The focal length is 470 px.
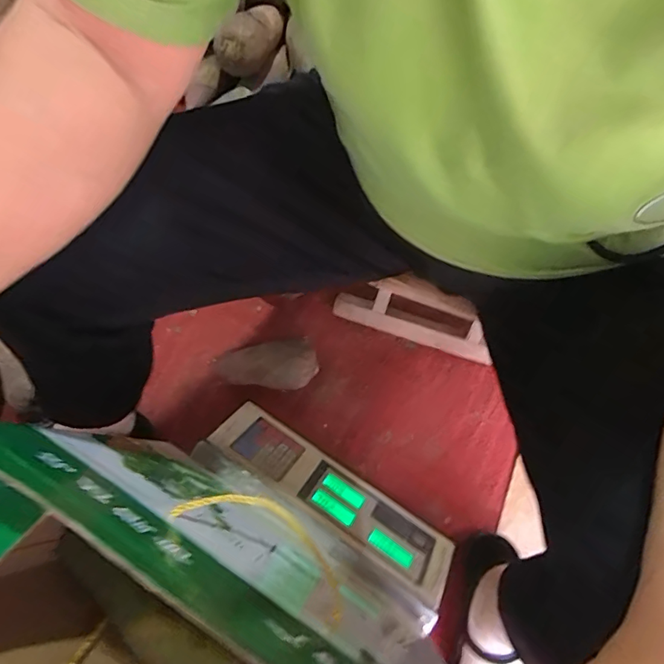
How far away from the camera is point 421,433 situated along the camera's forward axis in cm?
65.8

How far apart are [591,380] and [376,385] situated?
0.976 feet

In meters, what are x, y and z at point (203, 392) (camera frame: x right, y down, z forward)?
(-0.186, 0.088, 0.674)

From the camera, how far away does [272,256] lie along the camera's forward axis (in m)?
0.373

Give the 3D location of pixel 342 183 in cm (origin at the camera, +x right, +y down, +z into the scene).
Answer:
(0.9, -11.9, 37.4)

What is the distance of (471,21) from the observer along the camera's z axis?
19.1cm

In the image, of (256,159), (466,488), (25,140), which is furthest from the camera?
(466,488)

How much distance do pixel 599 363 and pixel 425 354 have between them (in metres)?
0.276

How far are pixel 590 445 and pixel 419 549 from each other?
0.868 feet

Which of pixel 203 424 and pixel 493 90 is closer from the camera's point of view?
pixel 493 90

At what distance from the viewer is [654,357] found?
404 mm

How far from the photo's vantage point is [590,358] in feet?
1.467

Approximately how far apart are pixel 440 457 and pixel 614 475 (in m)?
0.276

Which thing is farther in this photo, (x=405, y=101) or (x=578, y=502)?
(x=578, y=502)

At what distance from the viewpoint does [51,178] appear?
23.7cm

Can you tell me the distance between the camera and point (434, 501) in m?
0.633

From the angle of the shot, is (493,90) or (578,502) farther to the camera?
(578,502)

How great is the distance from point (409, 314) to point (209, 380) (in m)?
0.307

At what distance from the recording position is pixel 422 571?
55.7cm

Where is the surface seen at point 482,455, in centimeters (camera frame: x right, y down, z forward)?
(21.0, 17.3, 65.2)

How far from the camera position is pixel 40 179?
0.234 metres

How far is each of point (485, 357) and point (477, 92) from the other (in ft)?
1.649

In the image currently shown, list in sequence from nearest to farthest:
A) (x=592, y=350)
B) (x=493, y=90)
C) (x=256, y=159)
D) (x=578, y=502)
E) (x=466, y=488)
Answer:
(x=493, y=90) → (x=256, y=159) → (x=578, y=502) → (x=592, y=350) → (x=466, y=488)
